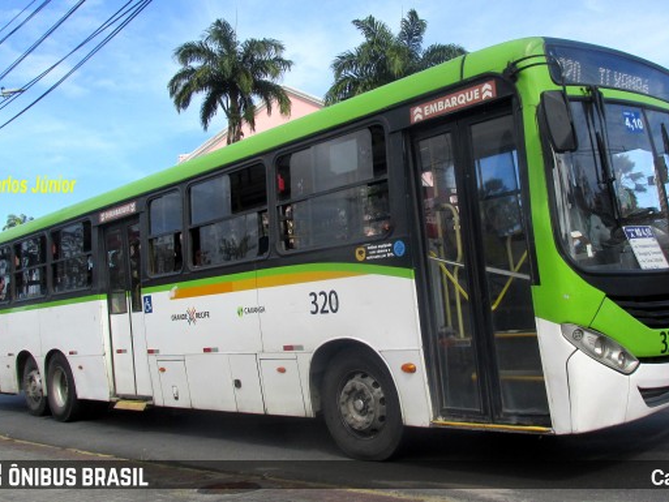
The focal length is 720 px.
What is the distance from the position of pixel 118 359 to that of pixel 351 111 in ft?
18.1

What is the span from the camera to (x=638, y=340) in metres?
5.00

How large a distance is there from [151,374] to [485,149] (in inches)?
228

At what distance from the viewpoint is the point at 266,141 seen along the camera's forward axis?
775 centimetres

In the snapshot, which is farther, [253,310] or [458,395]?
[253,310]

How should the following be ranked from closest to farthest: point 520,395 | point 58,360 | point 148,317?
point 520,395
point 148,317
point 58,360

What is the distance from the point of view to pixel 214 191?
8.47m

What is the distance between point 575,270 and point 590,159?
0.90m

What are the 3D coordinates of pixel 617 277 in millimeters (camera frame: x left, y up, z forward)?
(-2031, -187, 5052)

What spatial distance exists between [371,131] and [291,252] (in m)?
1.53

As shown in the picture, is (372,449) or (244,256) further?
(244,256)

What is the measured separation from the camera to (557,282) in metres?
4.99

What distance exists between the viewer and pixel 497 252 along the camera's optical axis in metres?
5.54

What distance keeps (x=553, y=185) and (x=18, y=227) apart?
35.5 ft

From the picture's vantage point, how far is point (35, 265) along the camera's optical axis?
40.8 feet

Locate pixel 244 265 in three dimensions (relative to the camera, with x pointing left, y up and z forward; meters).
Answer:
(0.98, -0.16, 7.87)

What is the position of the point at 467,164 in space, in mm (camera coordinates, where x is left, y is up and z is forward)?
(-1079, 699, 5765)

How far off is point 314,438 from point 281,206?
2.83 meters

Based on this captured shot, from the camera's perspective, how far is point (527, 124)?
5255 mm

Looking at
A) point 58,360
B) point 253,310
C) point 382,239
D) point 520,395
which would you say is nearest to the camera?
point 520,395

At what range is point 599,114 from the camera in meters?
5.39

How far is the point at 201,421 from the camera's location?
35.6ft

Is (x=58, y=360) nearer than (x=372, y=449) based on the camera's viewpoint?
No
